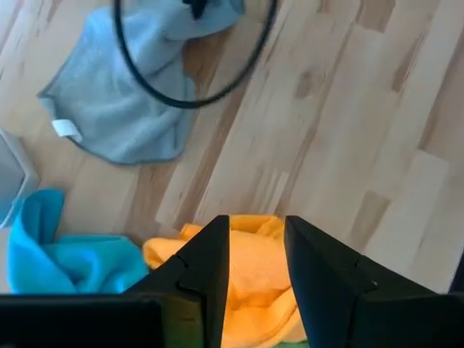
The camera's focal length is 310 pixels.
To tow the light blue towel located at (58, 256) toward the nearer side edge of the picture, do you pull it left?
Answer: Yes
In a per-half count of items, which half's total, right or left, does the light blue towel located at (58, 256) not add to?
Answer: Right
